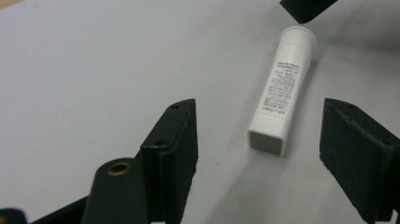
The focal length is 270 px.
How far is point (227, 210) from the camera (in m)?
0.13
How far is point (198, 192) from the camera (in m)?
0.14
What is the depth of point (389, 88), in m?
0.18
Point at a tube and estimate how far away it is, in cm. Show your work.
Location: (284, 91)
Endpoints: (265, 84), (299, 94)
Span in pixels = √((299 − 265)² + (94 − 84)²) = 35 px
True span ≈ 2.0 cm
Depth = focal length × true span ÷ span in pixels = 270 × 2.0 ÷ 35 = 15.4 cm
